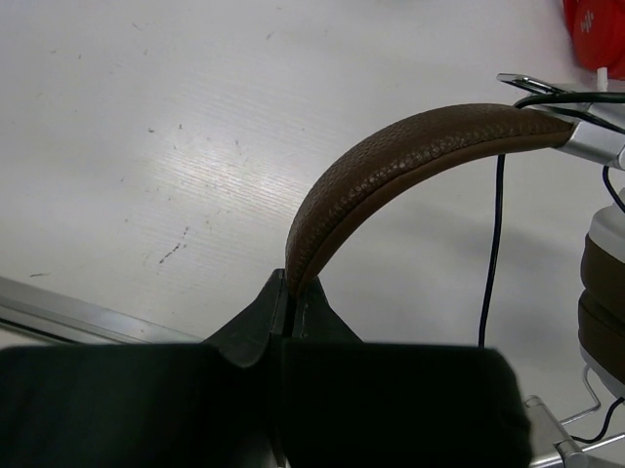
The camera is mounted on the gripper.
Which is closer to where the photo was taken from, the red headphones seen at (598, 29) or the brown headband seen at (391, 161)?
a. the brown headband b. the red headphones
a
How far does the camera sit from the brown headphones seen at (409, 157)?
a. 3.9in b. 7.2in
a
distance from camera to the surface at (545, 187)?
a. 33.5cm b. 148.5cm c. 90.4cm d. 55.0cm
a
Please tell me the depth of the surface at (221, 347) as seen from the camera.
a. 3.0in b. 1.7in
a
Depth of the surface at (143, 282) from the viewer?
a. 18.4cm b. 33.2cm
b
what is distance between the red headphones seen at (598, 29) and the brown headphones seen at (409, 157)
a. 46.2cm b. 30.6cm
b
